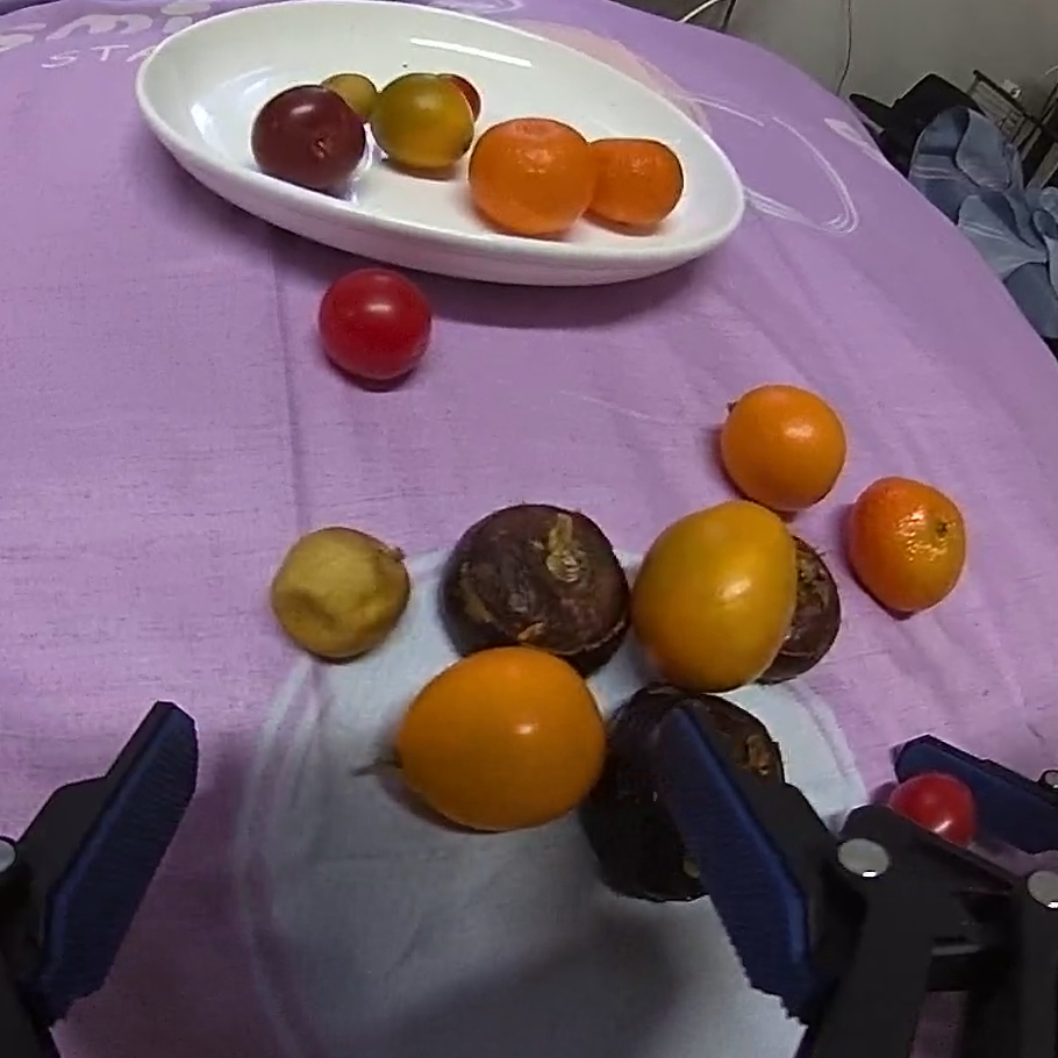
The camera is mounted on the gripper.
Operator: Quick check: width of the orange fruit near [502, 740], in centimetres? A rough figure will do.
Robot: around 4 centimetres
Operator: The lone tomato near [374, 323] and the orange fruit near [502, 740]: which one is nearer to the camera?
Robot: the orange fruit
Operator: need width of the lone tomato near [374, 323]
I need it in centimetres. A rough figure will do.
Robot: around 3 centimetres
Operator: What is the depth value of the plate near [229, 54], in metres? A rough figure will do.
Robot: around 0.27 metres
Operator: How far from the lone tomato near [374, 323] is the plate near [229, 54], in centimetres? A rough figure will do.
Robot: around 21 centimetres
